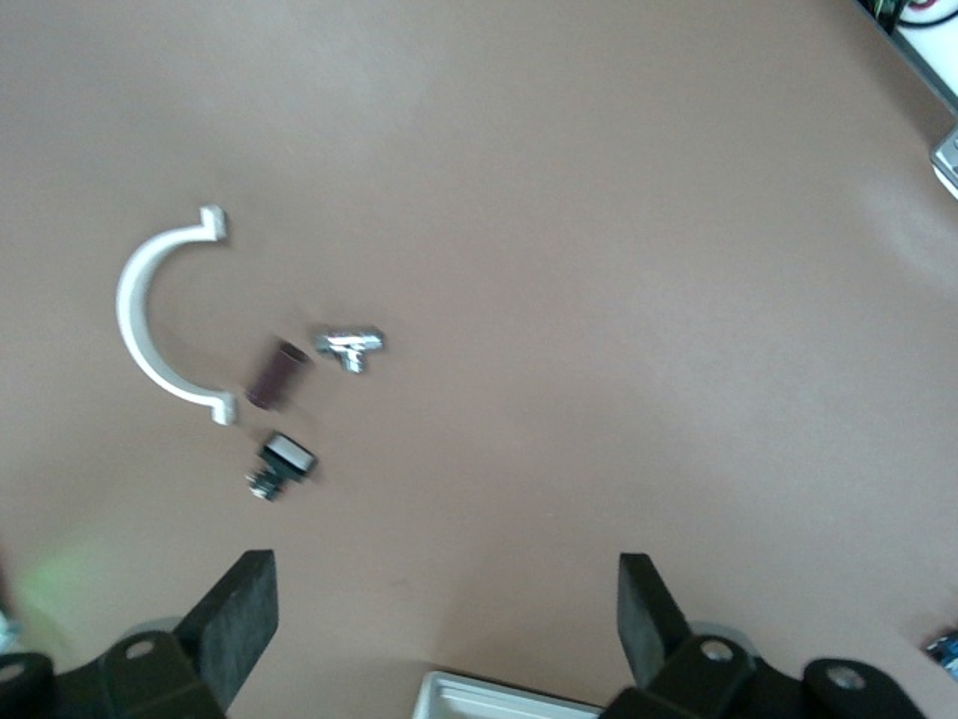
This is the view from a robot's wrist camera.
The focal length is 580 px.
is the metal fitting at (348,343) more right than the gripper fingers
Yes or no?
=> No.
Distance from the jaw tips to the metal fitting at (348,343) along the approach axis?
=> 37.6cm.
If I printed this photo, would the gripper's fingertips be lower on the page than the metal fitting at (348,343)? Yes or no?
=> Yes.
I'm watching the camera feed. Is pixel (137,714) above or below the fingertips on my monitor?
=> Below.
